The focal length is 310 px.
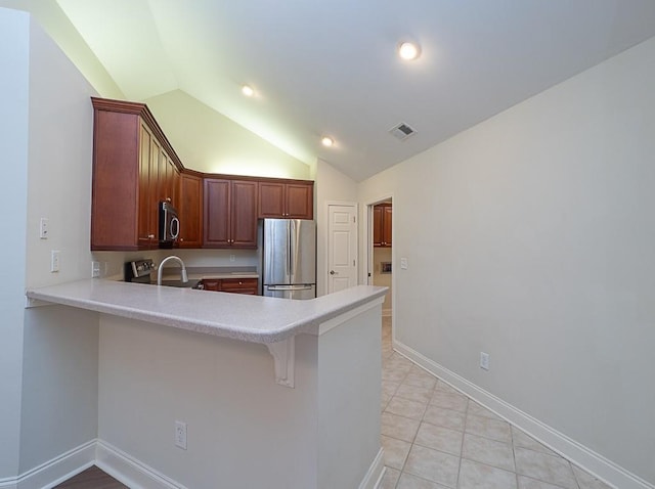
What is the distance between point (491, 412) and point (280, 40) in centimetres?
345

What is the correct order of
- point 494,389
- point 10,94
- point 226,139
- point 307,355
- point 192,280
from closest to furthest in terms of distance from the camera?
point 307,355, point 10,94, point 494,389, point 192,280, point 226,139

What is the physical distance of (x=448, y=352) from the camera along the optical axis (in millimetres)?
2924

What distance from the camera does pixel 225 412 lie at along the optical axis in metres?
1.33

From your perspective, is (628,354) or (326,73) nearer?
(628,354)

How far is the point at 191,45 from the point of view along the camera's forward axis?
344cm

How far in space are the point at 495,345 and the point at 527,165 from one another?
1.35 m

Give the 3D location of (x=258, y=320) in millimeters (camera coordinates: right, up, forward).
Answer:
(-204, -225, 916)

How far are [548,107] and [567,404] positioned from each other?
1861mm

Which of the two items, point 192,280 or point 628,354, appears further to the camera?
point 192,280

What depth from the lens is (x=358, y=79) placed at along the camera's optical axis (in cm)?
264

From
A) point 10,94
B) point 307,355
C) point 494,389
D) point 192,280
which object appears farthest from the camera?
point 192,280

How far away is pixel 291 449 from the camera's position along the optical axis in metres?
1.14

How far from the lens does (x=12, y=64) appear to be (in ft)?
5.12

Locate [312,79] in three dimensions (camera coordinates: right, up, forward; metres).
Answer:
(-0.14, 1.56, 2.93)

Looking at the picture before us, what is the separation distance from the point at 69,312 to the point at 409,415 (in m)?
2.35

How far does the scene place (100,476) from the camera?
1.73 metres

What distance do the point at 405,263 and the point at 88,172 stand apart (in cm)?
310

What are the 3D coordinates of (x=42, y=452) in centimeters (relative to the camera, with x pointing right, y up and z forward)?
(-153, -112, 166)

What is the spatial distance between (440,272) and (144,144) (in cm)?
279

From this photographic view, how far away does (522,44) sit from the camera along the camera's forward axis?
1.81m

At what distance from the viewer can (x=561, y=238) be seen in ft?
6.33

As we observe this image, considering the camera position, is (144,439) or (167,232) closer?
(144,439)
